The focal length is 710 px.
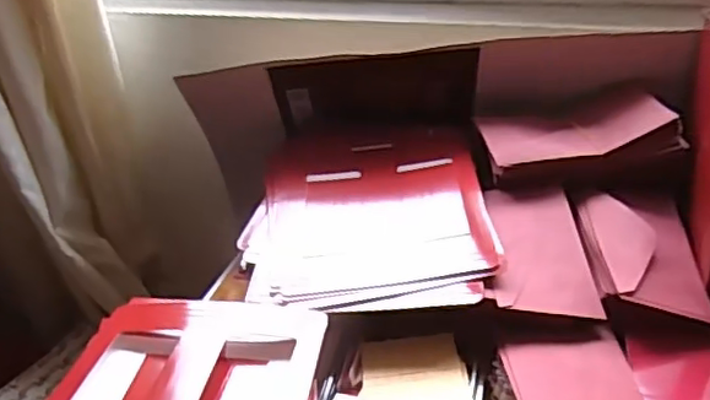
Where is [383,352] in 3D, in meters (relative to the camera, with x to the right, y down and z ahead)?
(0.025, 0.135, 0.620)

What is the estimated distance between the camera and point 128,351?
1.902 feet

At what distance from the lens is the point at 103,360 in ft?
1.840

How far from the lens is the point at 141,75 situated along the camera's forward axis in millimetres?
953

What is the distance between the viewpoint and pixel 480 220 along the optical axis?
68.0 centimetres

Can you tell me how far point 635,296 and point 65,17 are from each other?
727 mm

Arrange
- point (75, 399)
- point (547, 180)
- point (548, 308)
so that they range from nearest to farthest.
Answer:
1. point (75, 399)
2. point (548, 308)
3. point (547, 180)

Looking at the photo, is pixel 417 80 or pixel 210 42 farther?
pixel 210 42

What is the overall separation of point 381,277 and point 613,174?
271 mm

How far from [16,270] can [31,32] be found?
48.2 centimetres

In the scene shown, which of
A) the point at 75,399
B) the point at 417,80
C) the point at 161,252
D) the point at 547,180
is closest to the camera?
the point at 75,399

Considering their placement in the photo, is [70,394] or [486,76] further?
[486,76]

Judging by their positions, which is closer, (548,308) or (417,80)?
(548,308)

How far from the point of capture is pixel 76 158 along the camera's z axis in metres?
0.959

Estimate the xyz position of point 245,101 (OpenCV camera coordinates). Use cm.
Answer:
(-12.8, -11.4, 83.2)

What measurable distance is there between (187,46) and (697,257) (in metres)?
0.665

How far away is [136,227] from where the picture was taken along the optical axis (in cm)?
105.0

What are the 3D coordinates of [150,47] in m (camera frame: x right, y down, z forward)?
(-0.272, -0.201, 0.947)

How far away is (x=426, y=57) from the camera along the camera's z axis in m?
0.836

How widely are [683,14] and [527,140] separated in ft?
0.808

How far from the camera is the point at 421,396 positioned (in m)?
0.553

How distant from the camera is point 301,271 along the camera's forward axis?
65.7cm

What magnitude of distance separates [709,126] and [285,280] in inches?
17.09
